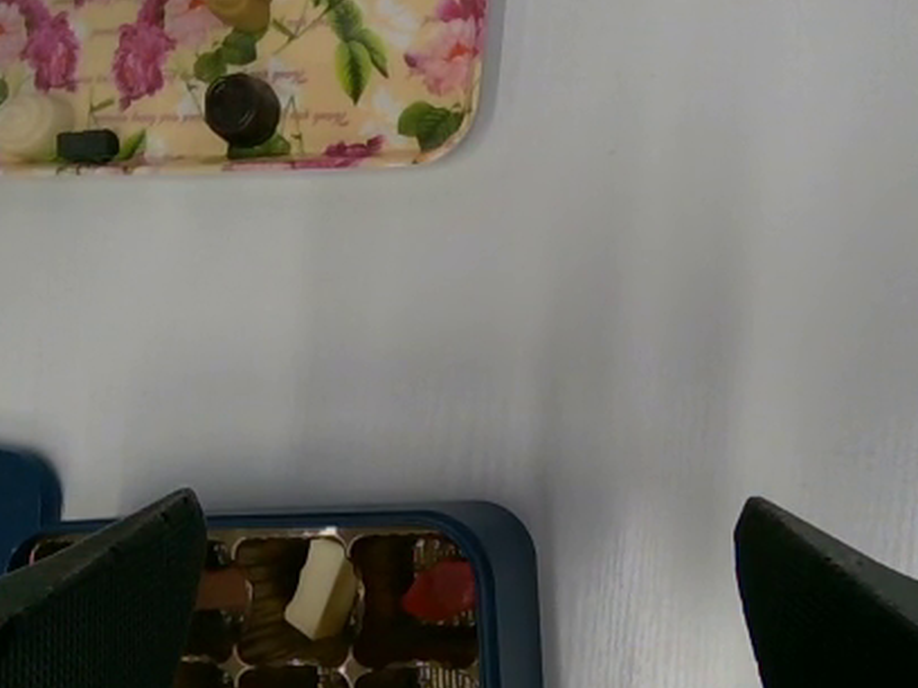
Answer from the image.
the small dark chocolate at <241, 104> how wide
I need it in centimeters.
2.8 cm.
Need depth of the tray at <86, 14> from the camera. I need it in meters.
0.378 m.
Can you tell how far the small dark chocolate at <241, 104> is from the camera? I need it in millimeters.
337 mm.
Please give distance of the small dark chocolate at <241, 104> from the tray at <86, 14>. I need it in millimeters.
104 mm.
